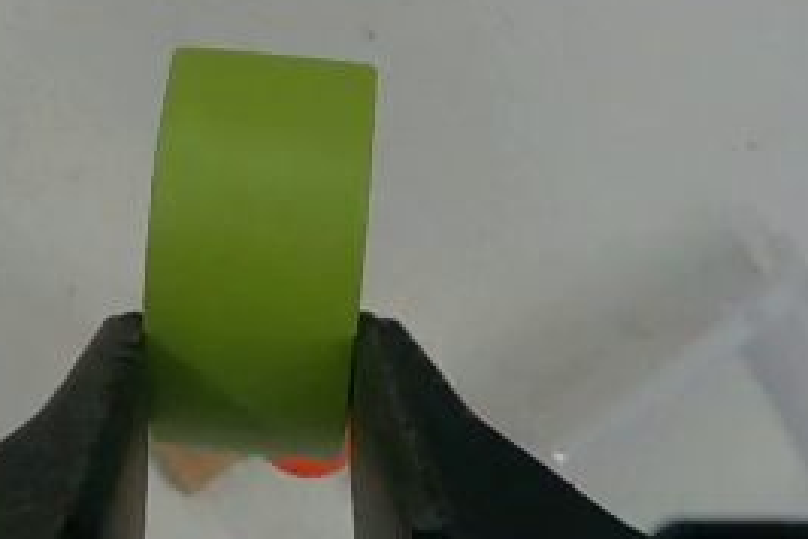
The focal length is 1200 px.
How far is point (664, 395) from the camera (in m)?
0.46
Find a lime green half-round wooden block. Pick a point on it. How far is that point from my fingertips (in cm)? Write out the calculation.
Where the fingertips would meet: pixel (261, 313), depth ≈ 14.9 cm
Lime green half-round wooden block: pixel (264, 225), depth ≈ 13.7 cm
Forward = object depth − fingertip depth = 13.7 − 14.9 = -1.2 cm
Right of the fingertips ≈ 0.1 cm
Down from the fingertips ≈ -1.2 cm
Total distance = √(forward² + right² + down²) = √((-1.2)² + 0.1² + (-1.2)²) = 1.7 cm
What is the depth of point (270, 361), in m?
0.14
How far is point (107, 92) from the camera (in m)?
0.43
